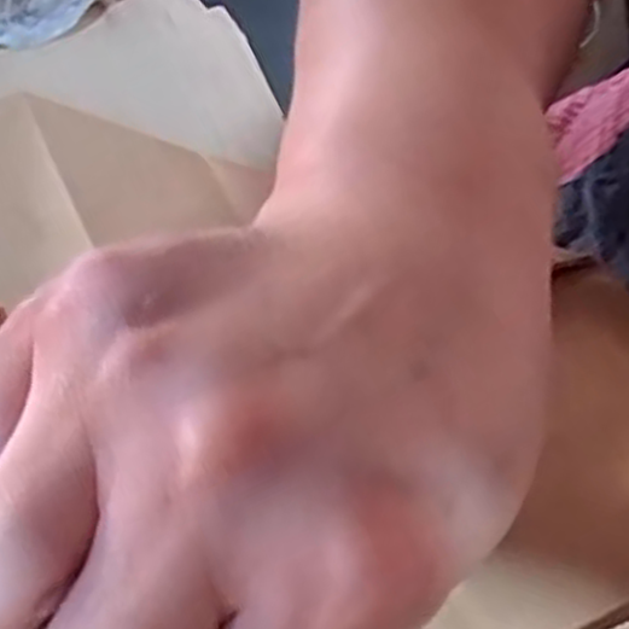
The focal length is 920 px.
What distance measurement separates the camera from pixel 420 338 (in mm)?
140

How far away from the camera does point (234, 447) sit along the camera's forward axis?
0.375ft

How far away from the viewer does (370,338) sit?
0.136 meters

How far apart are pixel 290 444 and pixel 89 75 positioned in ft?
1.023

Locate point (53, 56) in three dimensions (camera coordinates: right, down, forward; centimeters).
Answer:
(-11.7, -11.6, 39.8)

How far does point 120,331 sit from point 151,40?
317mm

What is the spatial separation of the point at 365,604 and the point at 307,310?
0.145ft

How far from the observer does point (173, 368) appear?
0.398ft

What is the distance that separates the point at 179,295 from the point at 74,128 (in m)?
0.177

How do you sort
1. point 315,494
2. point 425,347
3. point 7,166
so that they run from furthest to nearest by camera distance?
point 7,166 > point 425,347 > point 315,494

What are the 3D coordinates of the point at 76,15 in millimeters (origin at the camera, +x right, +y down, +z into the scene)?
(-108, -136, 403)

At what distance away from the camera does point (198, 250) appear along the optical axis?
5.71 inches

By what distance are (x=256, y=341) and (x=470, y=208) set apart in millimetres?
54

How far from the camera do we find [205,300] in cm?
13.4

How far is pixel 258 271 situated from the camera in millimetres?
144

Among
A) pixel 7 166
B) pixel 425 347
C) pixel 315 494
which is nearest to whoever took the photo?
pixel 315 494

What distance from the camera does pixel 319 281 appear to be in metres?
0.144

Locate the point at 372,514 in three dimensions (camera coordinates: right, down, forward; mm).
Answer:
(7, 24, 114)

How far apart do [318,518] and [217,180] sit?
0.183m

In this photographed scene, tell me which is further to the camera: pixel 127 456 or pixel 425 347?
pixel 425 347

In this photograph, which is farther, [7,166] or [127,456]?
[7,166]

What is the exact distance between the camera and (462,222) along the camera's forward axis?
162 mm
